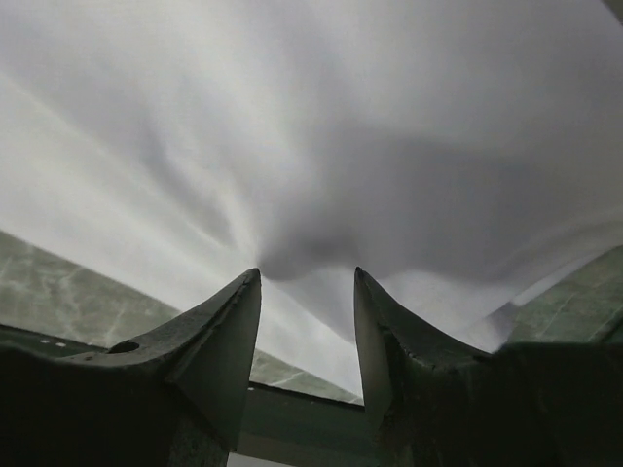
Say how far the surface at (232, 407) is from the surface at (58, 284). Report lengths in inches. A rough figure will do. 7
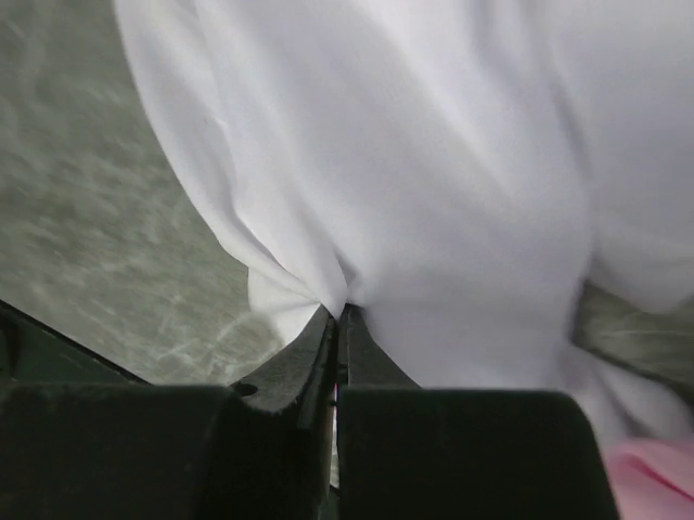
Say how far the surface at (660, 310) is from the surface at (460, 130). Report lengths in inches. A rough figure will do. 5
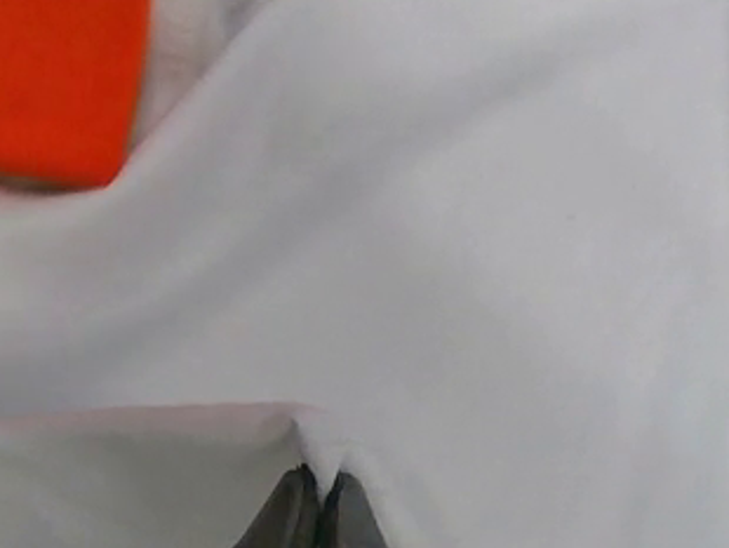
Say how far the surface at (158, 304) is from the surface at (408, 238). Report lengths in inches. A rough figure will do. 4
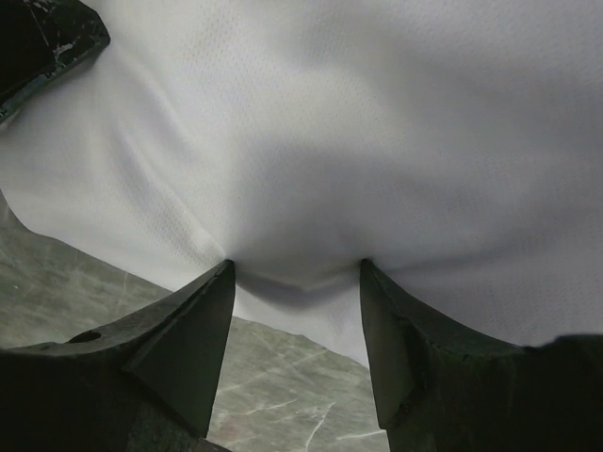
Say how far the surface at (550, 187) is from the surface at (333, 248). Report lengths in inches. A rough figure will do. 3
